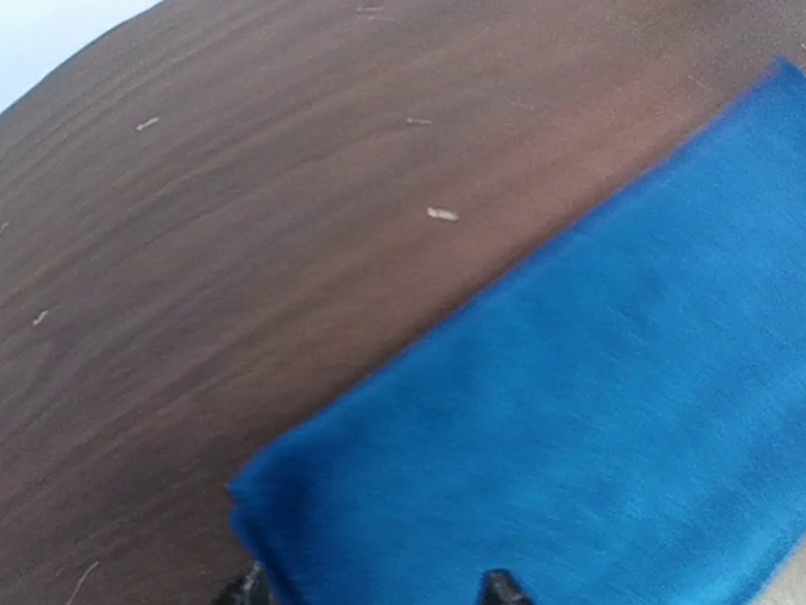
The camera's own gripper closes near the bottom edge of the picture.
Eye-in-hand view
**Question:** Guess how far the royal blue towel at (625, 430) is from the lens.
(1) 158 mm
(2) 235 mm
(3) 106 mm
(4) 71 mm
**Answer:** (1) 158 mm

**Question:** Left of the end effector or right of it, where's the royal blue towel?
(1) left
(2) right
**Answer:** (2) right

